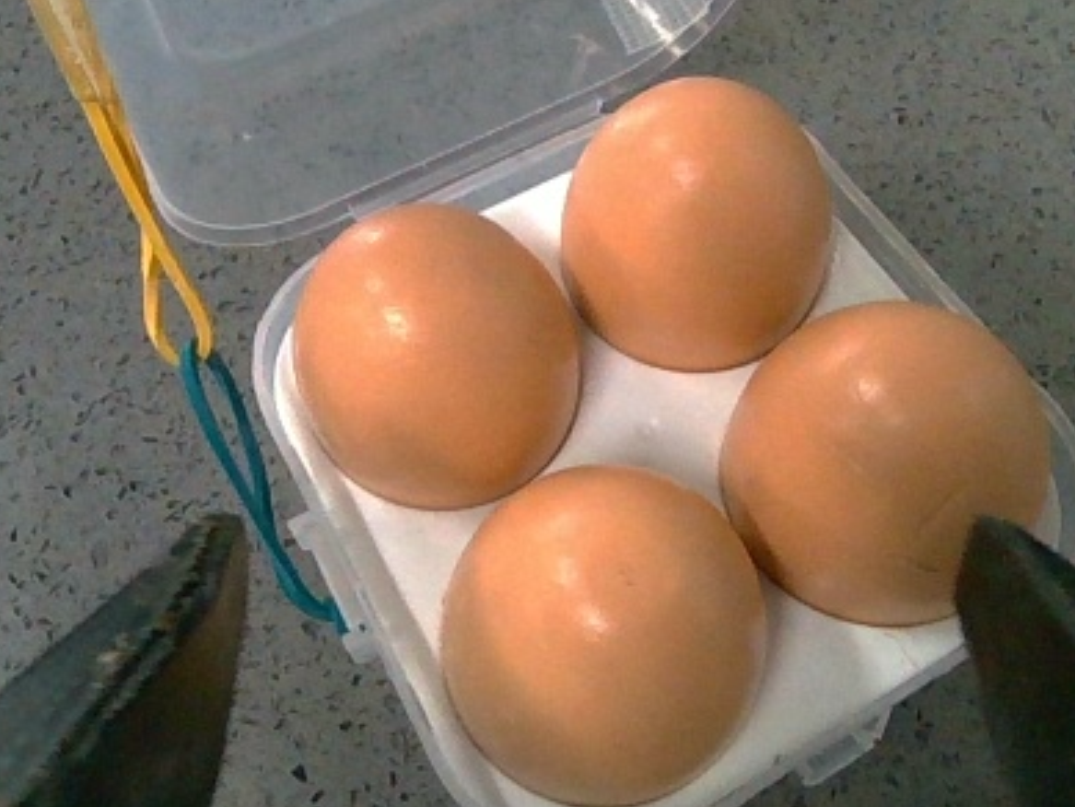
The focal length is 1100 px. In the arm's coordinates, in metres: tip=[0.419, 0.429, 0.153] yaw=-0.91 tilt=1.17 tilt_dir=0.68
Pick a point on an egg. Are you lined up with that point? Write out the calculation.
Egg: at (603, 637)
Spot straight below the gripper: (576, 670)
Gap right in the image ≈ 0.004 m
Gap up in the image ≈ 0.003 m
Image right, in the arm's axes = (cos(yaw), sin(yaw)) = (cos(-0.91), sin(-0.91)) = (0.614, -0.790)
Image up, in the arm's axes = (-sin(yaw), cos(yaw)) = (0.790, 0.614)
Move = gap right · image right + gap up · image up = 0.004 · (0.614, -0.790) + 0.003 · (0.790, 0.614) = (0.005, -0.001) m
New position = tip + move = (0.419, 0.429) + (0.005, -0.001) = (0.424, 0.428) m
Distance to move = √(0.005² + (-0.001)²) = 0.005 m
Lined up (within 0.02 m)? 0.005 < 0.02, so yes
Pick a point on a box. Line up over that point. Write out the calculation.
Box: at (827, 719)
Spot straight below the gripper: (576, 670)
Gap right in the image ≈ 0.033 m
Gap up in the image ≈ 0.001 m
Image right, in the arm's axes = (cos(yaw), sin(yaw)) = (cos(-0.91), sin(-0.91)) = (0.614, -0.790)
Image up, in the arm's axes = (-sin(yaw), cos(yaw)) = (0.790, 0.614)
Move = gap right · image right + gap up · image up = 0.033 · (0.614, -0.790) + 0.001 · (0.790, 0.614) = (0.021, -0.025) m
New position = tip + move = (0.419, 0.429) + (0.021, -0.025) = (0.440, 0.404) m
Distance to move = √(0.021² + (-0.025)²) = 0.033 m
Lined up before moving (within 0.02 m)? 0.033 ≥ 0.02, so no
